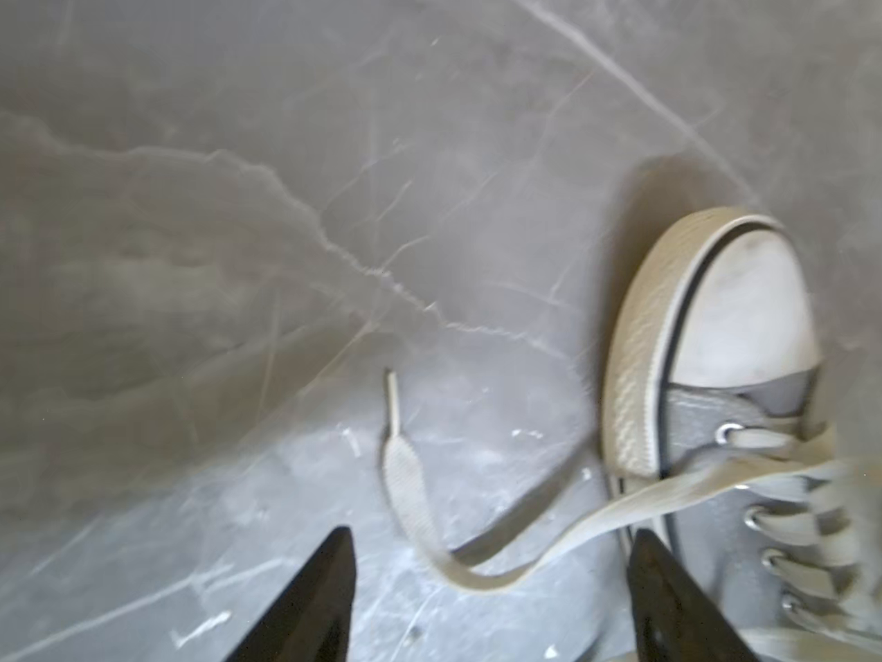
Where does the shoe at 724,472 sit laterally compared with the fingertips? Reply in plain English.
The left/right gap between the gripper fingers and the shoe at 724,472 measures 8.0cm to the right.

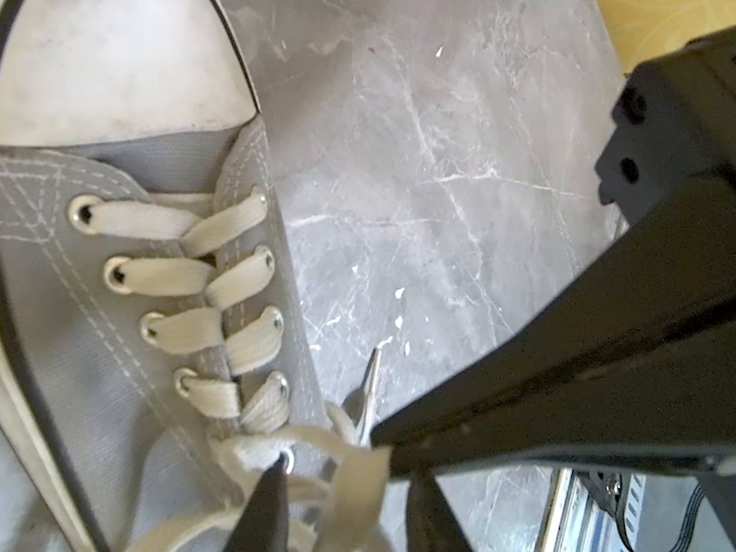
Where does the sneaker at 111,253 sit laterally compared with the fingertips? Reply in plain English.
The left/right gap between the gripper fingers and the sneaker measures 5.6cm to the left.

